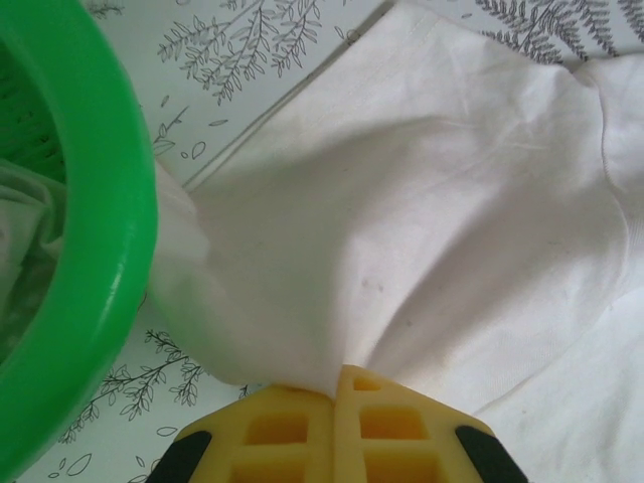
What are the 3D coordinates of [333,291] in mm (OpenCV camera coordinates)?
(3, 19, 152)

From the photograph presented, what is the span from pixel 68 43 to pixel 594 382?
210mm

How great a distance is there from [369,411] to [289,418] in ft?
0.049

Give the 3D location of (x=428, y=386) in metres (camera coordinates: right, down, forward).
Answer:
(0.039, 0.055, 0.149)

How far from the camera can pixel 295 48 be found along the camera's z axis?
7.14 inches

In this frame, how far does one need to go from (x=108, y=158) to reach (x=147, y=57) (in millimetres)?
130

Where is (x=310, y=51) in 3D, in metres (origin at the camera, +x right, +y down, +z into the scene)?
(-0.007, -0.088, 0.181)

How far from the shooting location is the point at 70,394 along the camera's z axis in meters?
0.071

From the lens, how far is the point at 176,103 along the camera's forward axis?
176 millimetres

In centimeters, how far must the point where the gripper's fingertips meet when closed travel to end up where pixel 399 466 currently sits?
3.6

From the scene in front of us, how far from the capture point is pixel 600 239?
16.3cm

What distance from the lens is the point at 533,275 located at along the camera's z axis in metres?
0.158

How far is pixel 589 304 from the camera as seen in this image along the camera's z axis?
16.0 centimetres

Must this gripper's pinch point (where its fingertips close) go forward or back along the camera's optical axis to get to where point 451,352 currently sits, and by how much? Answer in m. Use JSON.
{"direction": "forward", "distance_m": 0.057}

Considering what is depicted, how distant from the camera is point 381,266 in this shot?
15.8 cm

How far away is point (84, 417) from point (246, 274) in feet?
0.289

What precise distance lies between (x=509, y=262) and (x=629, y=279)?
5.2cm

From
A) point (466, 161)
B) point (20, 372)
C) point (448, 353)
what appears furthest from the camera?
point (466, 161)

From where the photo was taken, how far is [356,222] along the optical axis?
0.527ft

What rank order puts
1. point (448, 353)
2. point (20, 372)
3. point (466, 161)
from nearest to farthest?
point (20, 372) → point (448, 353) → point (466, 161)

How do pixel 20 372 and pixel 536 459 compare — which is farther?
pixel 536 459

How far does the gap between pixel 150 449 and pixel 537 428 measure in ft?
0.522

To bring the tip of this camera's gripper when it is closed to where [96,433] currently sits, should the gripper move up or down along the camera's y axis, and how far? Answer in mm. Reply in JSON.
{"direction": "down", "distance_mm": 43}

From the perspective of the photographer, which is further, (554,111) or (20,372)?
(554,111)

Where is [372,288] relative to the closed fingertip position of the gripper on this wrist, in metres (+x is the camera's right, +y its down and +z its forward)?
(0.017, -0.016, 0.062)

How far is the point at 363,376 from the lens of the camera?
84mm

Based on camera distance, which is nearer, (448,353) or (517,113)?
(448,353)
